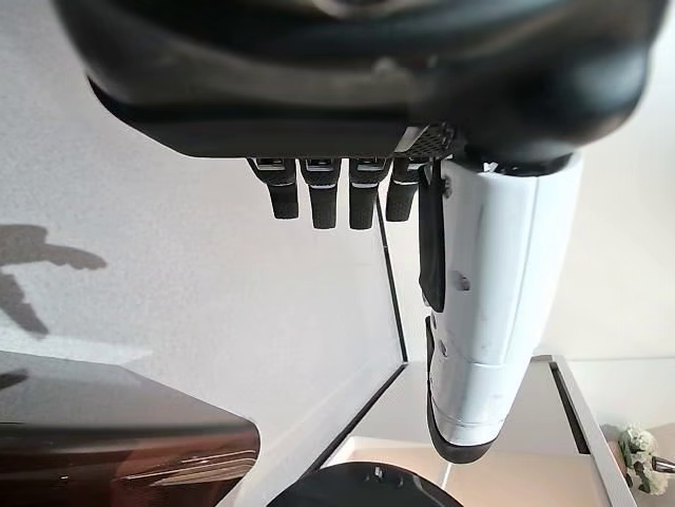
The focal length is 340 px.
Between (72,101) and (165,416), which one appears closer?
(165,416)

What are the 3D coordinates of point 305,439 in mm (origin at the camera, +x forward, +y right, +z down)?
(903, -112, 504)

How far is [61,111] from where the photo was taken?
0.55m

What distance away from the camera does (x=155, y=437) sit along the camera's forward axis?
28.1cm

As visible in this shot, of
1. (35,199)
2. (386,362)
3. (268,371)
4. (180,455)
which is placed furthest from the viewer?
(386,362)

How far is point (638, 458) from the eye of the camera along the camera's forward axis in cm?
86.9

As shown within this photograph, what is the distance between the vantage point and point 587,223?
1141 mm

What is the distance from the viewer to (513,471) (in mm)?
659

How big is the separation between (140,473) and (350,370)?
923mm

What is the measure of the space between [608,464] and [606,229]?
2.612ft

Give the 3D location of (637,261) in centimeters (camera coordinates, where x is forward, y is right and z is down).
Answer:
(110.0, 93.5, 4.0)

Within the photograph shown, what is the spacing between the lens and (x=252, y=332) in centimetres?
81.1

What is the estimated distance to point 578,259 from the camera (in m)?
1.16

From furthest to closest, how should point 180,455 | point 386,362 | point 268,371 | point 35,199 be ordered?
point 386,362, point 268,371, point 35,199, point 180,455

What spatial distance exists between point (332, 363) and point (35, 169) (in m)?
0.84

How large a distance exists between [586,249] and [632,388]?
44.5 centimetres

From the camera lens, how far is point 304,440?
35.41 inches

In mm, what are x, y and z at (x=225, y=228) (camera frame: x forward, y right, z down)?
(783, -280, -46)

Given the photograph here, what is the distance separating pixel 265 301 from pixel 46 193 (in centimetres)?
47.5

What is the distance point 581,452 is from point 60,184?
3.384 ft

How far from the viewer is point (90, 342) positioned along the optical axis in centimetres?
54.6

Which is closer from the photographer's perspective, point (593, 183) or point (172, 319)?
point (172, 319)
